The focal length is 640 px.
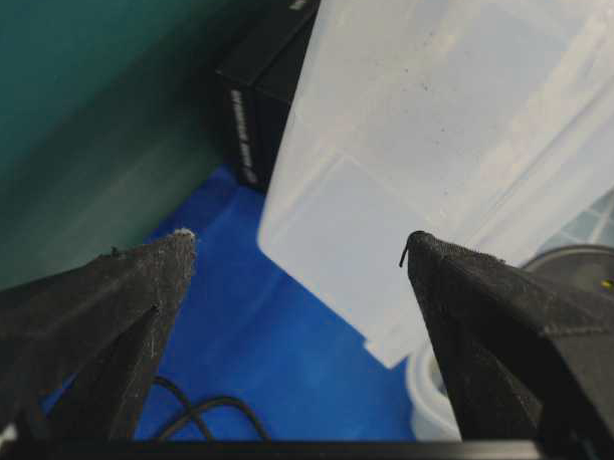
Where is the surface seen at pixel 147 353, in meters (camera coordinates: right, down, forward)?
(-0.034, 0.026, 0.136)

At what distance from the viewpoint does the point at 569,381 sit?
0.088 m

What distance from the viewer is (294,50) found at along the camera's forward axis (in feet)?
1.022

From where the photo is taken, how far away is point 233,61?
303 millimetres

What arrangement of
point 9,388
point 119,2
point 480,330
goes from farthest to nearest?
point 119,2 > point 480,330 > point 9,388

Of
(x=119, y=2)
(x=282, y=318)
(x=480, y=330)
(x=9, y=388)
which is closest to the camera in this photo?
(x=9, y=388)

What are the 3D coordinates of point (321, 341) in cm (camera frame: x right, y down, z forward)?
(0.7, 5.7, 32.3)

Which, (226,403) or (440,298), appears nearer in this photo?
(440,298)

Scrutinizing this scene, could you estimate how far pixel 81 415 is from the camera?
0.124m

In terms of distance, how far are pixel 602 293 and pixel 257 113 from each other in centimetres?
17.2

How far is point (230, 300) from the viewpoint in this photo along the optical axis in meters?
0.337

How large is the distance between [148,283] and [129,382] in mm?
20

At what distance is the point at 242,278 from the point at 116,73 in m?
0.128

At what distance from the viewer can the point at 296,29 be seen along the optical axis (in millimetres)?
317

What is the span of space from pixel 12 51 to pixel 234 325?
0.558 feet

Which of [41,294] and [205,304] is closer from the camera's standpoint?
[41,294]

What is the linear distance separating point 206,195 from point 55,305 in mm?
274

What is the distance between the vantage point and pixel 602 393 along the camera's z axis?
0.088m

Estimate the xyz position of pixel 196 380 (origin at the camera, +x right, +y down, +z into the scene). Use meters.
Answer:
(-0.054, 0.074, 0.314)

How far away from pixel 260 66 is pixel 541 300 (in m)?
0.222

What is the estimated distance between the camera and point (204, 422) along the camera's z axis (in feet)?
0.996

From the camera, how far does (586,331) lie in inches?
3.72

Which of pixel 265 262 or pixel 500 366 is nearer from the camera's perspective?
pixel 500 366
